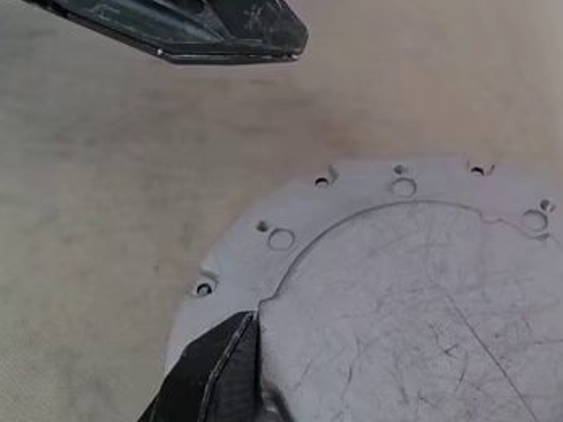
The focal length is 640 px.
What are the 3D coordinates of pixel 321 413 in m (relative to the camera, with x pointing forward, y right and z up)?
(0.091, 0.006, -0.029)

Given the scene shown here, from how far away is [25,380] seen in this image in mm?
148

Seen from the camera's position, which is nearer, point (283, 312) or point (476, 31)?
point (283, 312)

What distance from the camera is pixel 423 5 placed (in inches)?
8.60

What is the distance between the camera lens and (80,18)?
128 mm

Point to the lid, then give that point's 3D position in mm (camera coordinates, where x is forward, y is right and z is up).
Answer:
[427,343], at (95, 22, -20)

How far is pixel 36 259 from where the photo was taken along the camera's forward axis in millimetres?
168

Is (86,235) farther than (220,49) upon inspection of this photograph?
Yes

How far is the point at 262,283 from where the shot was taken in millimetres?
109

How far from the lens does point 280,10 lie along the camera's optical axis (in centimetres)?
13.1

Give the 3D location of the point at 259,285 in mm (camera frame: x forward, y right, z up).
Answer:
(109, -3, -13)

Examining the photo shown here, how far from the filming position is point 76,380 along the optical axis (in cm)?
14.6

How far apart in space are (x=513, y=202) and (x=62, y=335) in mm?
106

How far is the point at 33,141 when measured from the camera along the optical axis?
0.19 m

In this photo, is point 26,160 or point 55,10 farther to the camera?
point 26,160

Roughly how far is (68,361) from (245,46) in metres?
0.08

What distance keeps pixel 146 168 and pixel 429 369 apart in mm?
113

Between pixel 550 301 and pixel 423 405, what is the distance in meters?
0.03
